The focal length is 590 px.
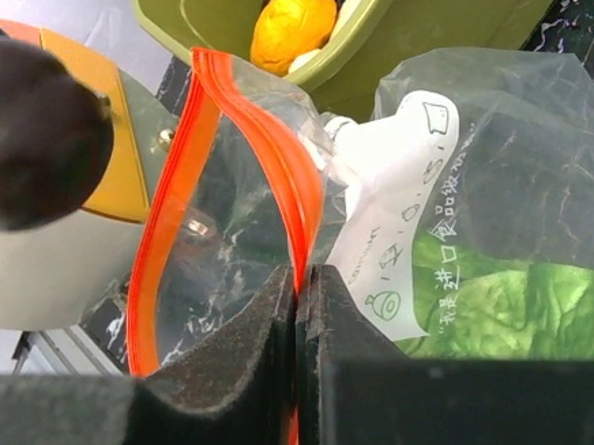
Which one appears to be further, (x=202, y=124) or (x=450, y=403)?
(x=202, y=124)

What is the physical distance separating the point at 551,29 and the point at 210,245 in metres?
0.313

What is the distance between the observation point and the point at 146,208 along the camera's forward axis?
1.624ft

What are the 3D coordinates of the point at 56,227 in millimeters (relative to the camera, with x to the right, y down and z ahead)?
(-183, 4, 461)

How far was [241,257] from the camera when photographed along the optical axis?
200mm

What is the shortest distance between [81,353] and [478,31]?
56.7 cm

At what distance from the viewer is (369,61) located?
0.308 meters

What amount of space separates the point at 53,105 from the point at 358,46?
15.6 centimetres

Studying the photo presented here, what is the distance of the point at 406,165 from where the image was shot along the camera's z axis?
154mm

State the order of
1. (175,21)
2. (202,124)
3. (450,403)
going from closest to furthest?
(450,403) < (202,124) < (175,21)

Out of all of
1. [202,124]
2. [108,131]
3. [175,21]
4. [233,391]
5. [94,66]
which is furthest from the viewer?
[94,66]

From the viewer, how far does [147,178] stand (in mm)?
525

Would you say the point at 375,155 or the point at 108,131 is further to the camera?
the point at 108,131

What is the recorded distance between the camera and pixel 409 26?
305mm

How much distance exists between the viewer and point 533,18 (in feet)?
1.201

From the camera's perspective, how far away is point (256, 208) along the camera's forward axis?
196 mm

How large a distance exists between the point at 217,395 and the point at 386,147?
9.5 cm

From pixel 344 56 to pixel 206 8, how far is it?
0.809 ft

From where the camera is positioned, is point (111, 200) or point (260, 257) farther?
point (111, 200)

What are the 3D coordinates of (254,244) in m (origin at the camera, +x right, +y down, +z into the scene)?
(-0.014, 0.007, 0.197)

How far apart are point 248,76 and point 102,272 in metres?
0.401

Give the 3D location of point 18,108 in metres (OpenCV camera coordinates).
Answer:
(-0.084, -0.035, 0.183)

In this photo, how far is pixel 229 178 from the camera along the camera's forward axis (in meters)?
0.201
